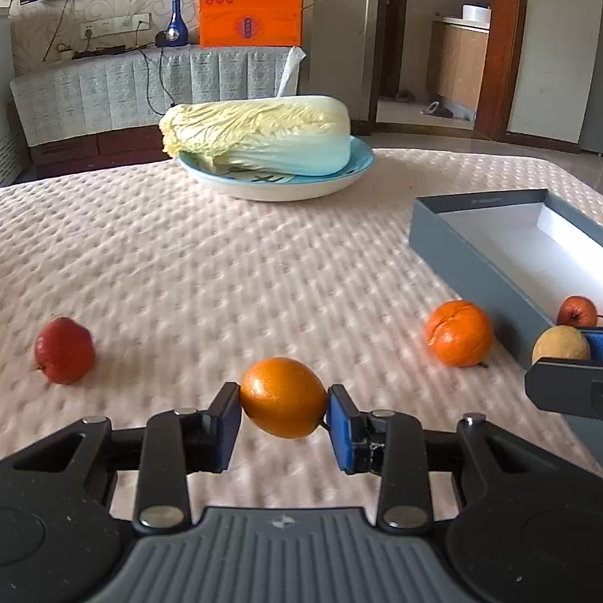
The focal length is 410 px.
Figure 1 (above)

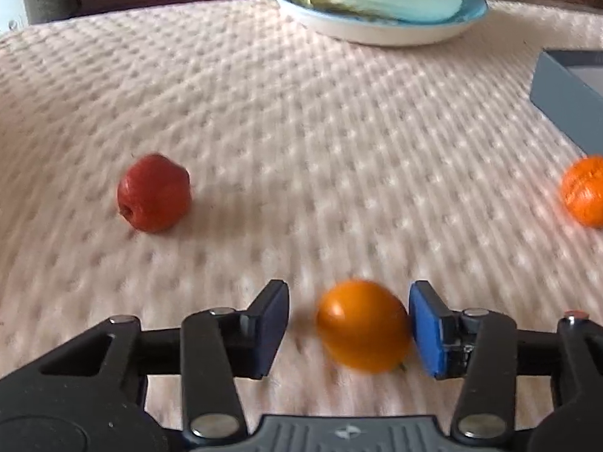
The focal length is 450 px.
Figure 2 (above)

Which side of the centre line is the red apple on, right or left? left
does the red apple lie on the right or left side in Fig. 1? right
